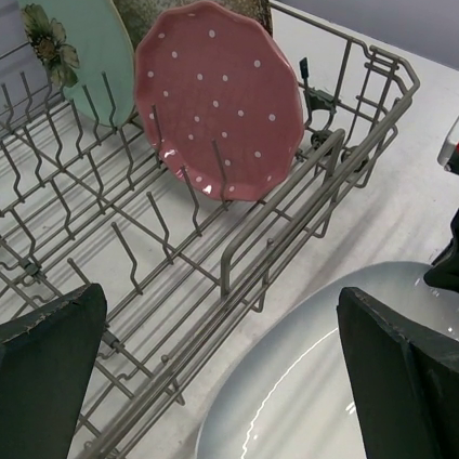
Which side edge of the image, right or left, would the speckled plate located at x=140, y=2 reach first if pushed sideways along the shortest route out? -> left
Is it false that the dish rack located at x=43, y=200 sits left of the photo's centre? -> no
